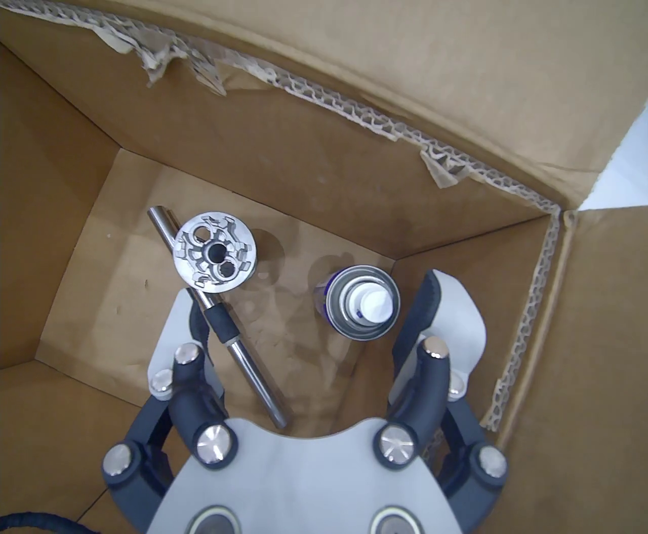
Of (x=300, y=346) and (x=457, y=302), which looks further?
(x=300, y=346)

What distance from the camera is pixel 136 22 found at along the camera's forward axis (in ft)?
0.237

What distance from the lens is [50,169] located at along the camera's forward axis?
162 millimetres

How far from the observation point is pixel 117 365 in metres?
0.216

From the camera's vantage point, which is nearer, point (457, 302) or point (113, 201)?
point (457, 302)

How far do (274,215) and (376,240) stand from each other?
10.0 cm

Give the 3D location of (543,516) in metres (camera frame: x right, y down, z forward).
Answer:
(0.078, 0.083, 0.071)

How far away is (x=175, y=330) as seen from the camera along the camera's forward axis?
0.303 ft

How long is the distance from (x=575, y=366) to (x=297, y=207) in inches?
7.34

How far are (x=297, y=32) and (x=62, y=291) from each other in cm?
28.3

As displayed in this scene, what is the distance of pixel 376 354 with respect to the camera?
8.20 inches

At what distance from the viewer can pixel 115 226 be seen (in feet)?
0.716

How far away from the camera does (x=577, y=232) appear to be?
0.302 feet

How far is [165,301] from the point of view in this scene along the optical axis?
0.728ft

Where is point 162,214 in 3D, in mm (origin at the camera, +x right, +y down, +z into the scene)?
(-135, -49, 212)

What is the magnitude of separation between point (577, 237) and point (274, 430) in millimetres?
258

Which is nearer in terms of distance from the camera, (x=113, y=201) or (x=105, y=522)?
(x=105, y=522)
